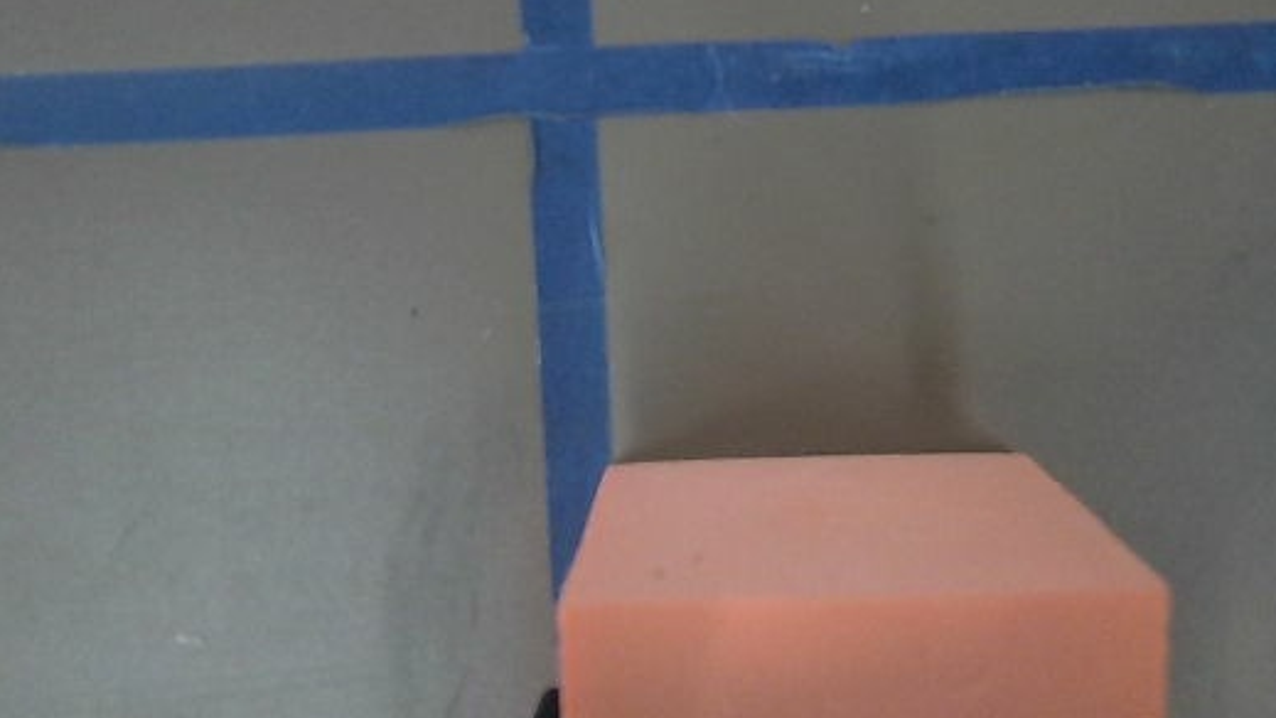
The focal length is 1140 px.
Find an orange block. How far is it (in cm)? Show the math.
Position in the image: (866, 679)
Edges: (561, 684), (1164, 684)
Size in pixels = 1164 - 561 = 603 px
Real size ≈ 6.2 cm
Distance = focal length * real size / size in pixels = 1140 * 6.2 / 603 = 11.7 cm
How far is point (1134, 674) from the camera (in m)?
0.12
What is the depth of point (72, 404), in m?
0.17
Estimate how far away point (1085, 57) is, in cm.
16.5
